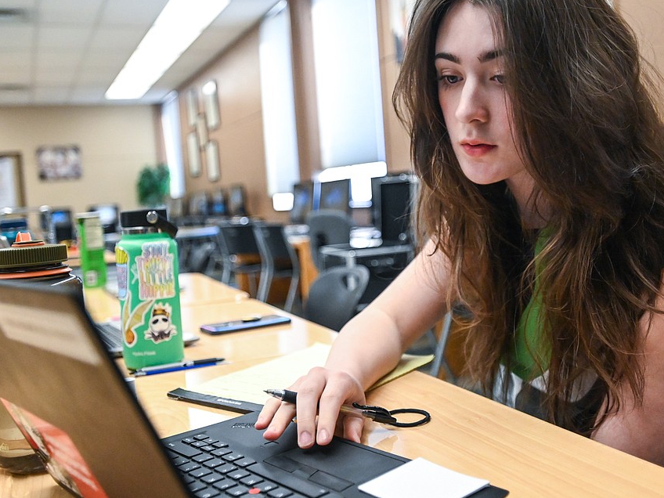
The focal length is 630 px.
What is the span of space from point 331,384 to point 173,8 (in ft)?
21.0

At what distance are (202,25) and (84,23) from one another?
126cm

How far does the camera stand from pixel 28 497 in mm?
642

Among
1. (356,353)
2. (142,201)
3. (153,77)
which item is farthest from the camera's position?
(142,201)

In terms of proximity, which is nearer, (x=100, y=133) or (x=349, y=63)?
(x=349, y=63)

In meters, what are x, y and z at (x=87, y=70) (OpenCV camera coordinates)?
(-3.38, -2.47, 8.59)

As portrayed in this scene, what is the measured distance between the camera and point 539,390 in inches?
41.1

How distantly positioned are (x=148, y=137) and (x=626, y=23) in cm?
1174

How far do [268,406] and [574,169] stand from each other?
0.54 metres

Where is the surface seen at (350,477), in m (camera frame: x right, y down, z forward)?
(0.02, 0.21, 0.59)

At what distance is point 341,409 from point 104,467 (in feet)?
1.23

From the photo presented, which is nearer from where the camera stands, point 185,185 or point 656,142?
point 656,142

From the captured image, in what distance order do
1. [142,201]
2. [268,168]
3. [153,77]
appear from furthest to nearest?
[142,201]
[153,77]
[268,168]

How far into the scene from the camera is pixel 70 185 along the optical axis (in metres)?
11.2

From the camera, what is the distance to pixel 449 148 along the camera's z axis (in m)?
1.13

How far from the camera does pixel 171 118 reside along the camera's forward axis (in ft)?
36.9

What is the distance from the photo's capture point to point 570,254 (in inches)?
36.0

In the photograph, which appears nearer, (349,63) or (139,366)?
(139,366)

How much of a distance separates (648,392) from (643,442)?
2.4 inches

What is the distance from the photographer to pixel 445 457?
2.25ft

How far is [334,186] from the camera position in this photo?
517cm

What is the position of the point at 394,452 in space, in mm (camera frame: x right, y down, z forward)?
(68, 224, 698)

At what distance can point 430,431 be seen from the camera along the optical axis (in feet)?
2.51
